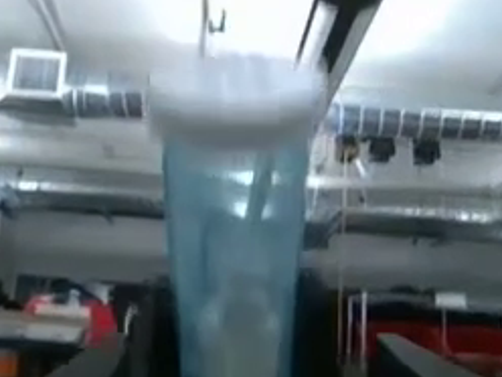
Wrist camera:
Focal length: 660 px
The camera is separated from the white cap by 8.3 cm.
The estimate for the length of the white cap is 2.4 cm.
